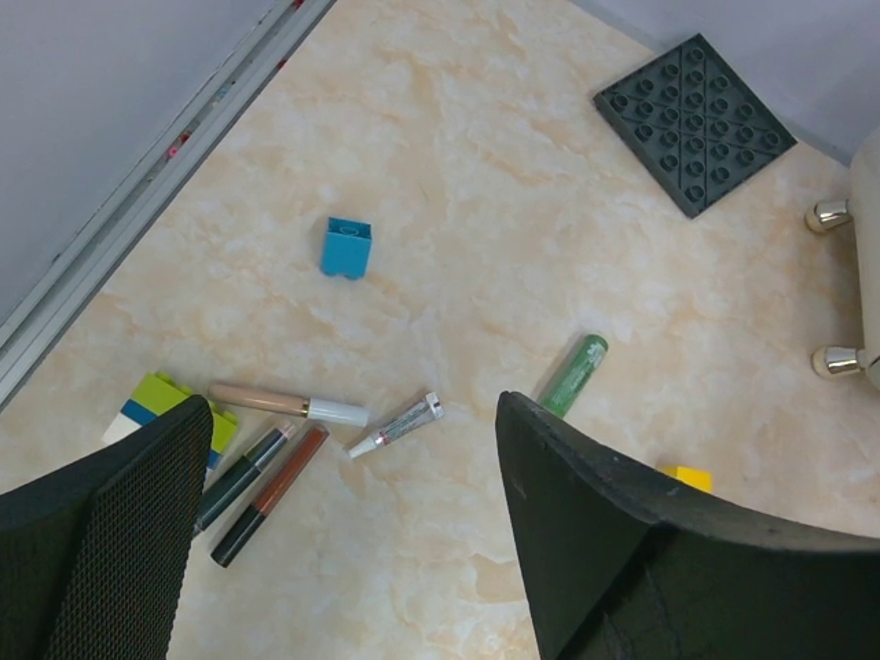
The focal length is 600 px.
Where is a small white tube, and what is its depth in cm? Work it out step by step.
Location: (398, 425)
Endpoints: (347, 450), (439, 403)
Span in the image = sqrt((439 - 347)^2 + (450 - 403)^2) = 103 px
Real span: about 6.9 cm
Distance from the camera = focal length * real span / span in the image = 600 * 6.9 / 103 = 40.2 cm
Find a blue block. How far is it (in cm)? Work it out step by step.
Location: (344, 248)
Endpoints: (342, 275), (351, 221)
Span in the image = sqrt((351 - 342)^2 + (275 - 221)^2) = 55 px
Real span: about 3.9 cm
Distance from the camera = focal length * real span / span in the image = 600 * 3.9 / 55 = 42.5 cm
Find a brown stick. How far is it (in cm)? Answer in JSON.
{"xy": [292, 468], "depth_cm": 37.6}
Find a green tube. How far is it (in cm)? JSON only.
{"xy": [576, 376], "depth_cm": 41.4}
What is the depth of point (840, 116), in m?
0.51
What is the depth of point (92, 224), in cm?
42.6
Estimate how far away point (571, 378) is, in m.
0.41
